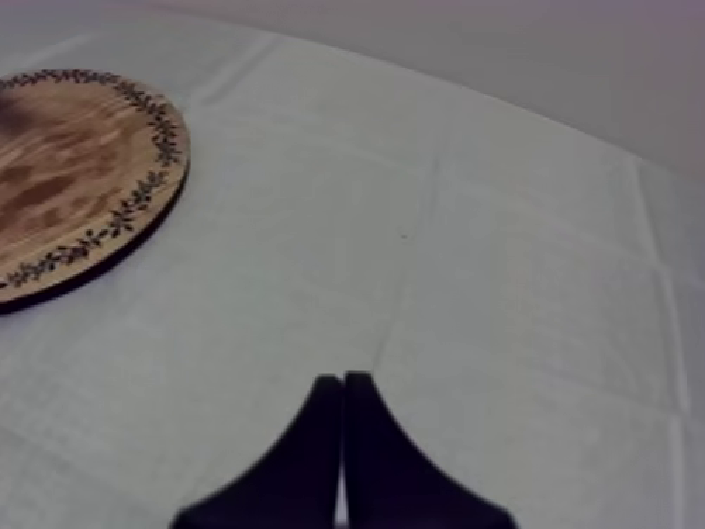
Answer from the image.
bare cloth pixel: (510, 253)
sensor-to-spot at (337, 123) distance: 49cm
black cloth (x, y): can't see any black cloth
